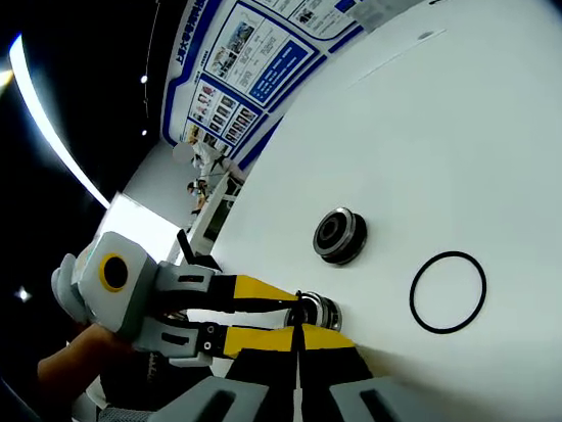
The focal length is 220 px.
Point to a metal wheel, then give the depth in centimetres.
317,310, 13 cm
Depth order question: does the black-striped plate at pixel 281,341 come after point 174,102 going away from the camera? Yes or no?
no black-striped plate in this image
